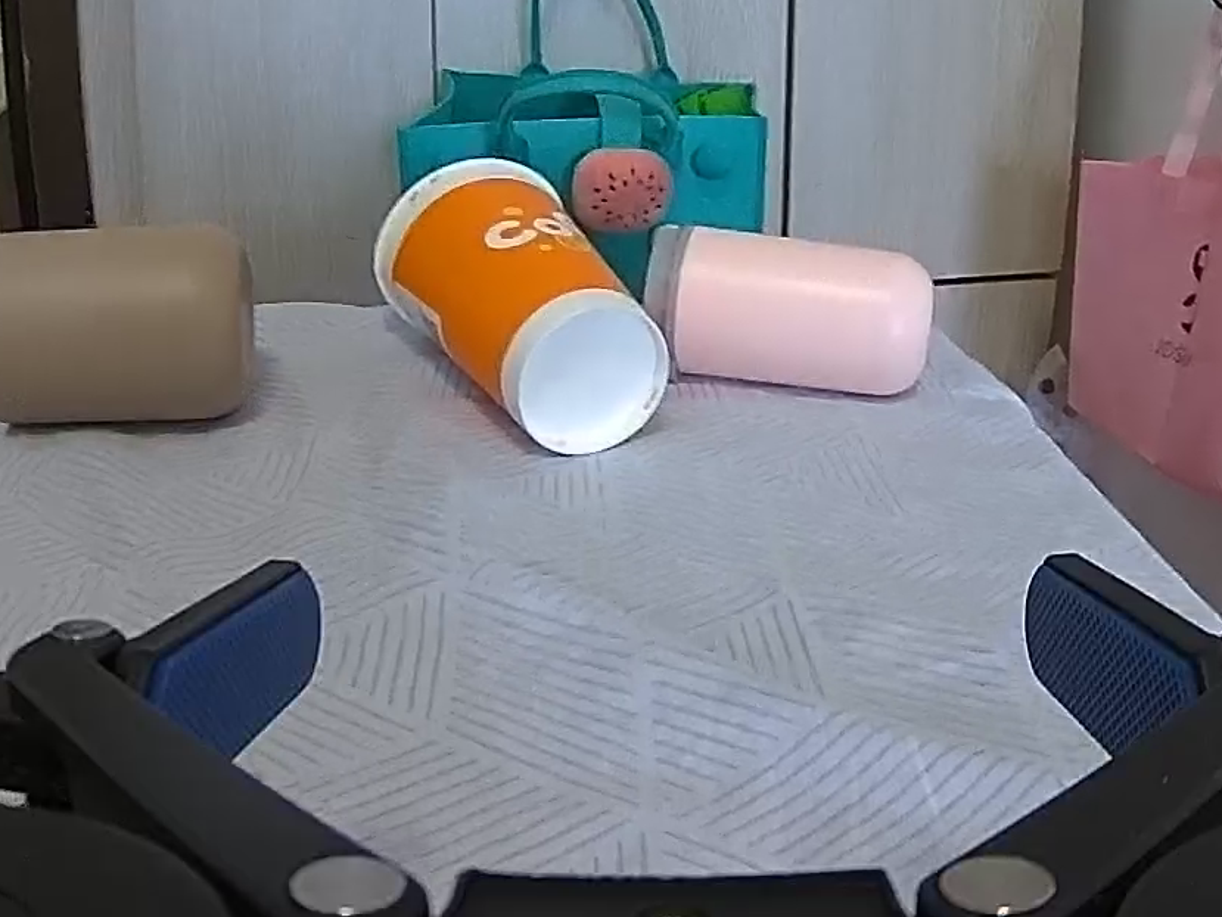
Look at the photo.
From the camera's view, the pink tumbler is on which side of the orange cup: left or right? Right
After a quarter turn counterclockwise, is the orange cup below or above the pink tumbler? Below
